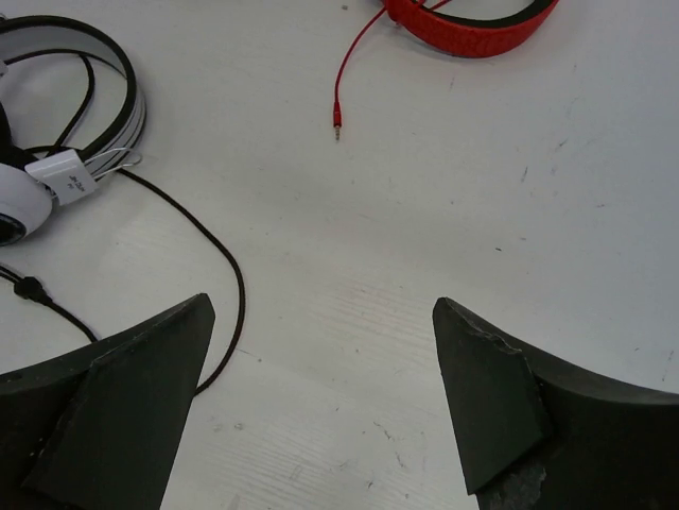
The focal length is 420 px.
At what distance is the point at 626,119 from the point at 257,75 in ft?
1.05

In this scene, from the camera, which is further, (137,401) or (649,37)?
(649,37)

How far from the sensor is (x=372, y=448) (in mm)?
288

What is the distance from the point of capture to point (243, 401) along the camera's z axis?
0.989 ft

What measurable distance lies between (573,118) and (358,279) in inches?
8.99

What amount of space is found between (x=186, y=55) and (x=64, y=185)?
16.5 centimetres

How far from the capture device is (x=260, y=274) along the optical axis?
326 millimetres

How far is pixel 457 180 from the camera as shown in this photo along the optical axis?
1.107 ft

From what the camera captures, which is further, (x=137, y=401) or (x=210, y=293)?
(x=210, y=293)

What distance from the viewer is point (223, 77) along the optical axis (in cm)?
37.5

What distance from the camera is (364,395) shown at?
11.73 inches

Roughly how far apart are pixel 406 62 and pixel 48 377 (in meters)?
0.37

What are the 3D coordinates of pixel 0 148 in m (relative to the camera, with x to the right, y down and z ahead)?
(-0.245, -0.082, 0.297)

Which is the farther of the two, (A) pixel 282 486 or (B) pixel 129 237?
(B) pixel 129 237

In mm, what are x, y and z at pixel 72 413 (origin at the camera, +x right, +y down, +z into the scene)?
(-47, 27, 72)

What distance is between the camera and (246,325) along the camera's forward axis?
316 mm

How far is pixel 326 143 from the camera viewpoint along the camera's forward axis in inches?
13.87
